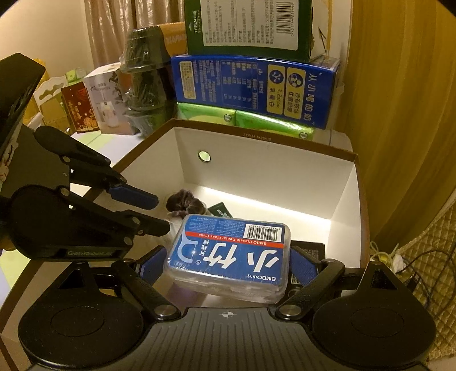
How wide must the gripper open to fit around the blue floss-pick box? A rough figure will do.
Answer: 5 cm
